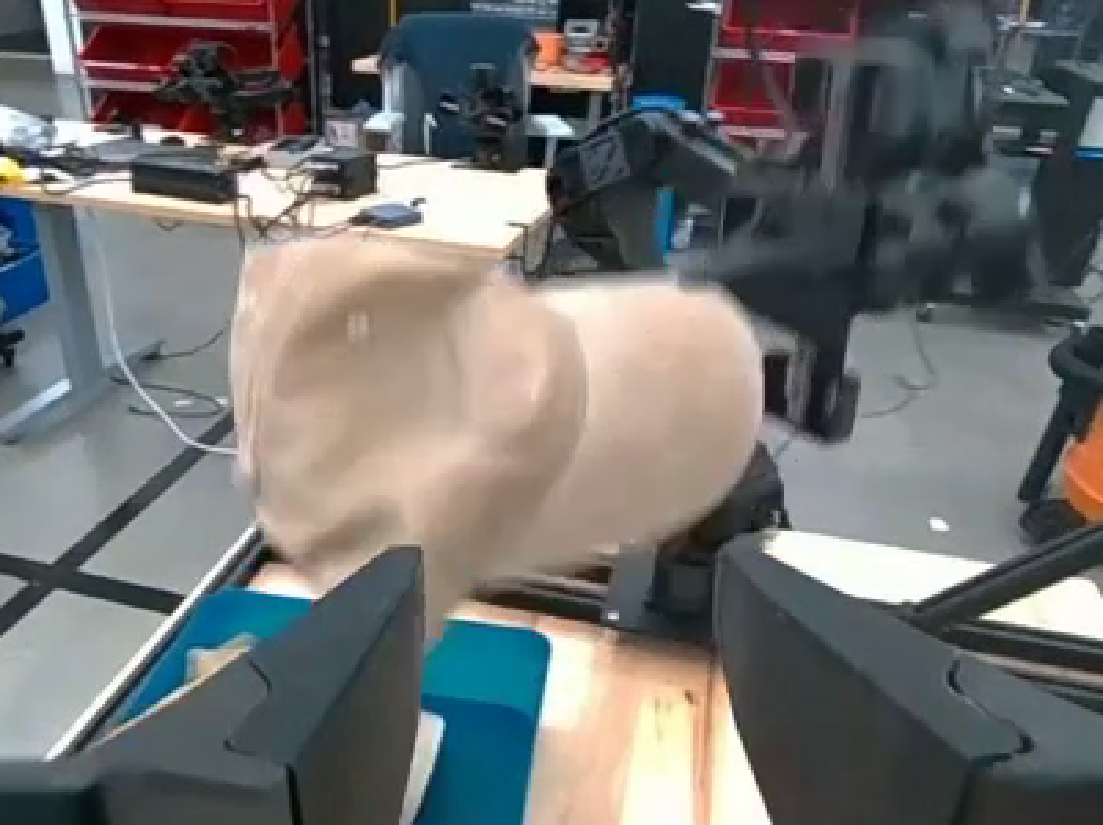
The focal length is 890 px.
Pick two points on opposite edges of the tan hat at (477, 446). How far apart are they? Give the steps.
Real span ≈ 18.8 cm
Opposite edges: (238, 415), (734, 480)
Apparent span = √((734 − 238)² + (480 − 415)²) = 500 px
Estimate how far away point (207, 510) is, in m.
2.475
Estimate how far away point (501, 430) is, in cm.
29.7
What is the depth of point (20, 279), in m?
3.476
